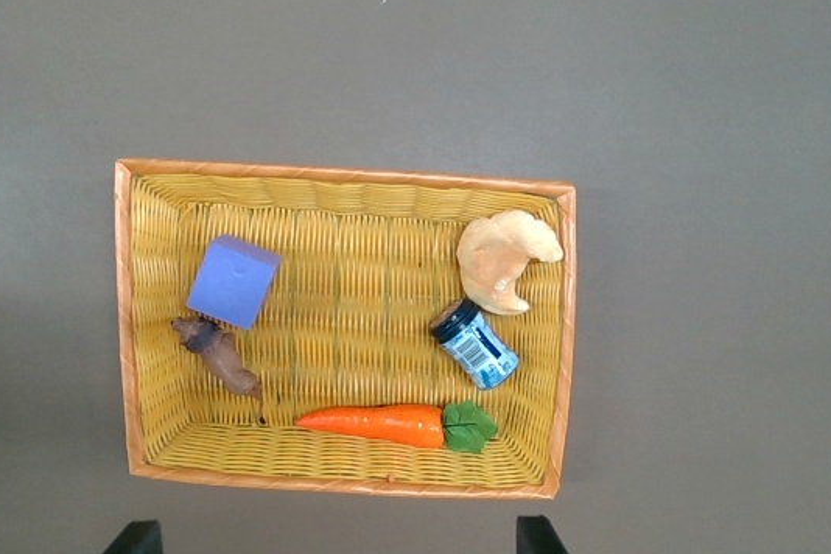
<question>In the camera image, which way does the gripper travel when it goes straight from the carrot at (414, 425) over to the purple block at (238, 269): left or right?</question>
<answer>left</answer>
<question>In OpenGL-style texture coordinates with v = 0 at the bottom of the image, which has the greater v, the carrot at (414, 425) or the purple block at (238, 269)?</question>
<answer>the purple block</answer>
<question>If someone behind the camera can't find the carrot at (414, 425), should I say check to the left or right of the purple block at (238, 269)?</question>
<answer>right</answer>
<question>If a banner gradually covered the image from the bottom up, which of the carrot at (414, 425) or the purple block at (238, 269) would be hidden first?</question>
<answer>the carrot</answer>
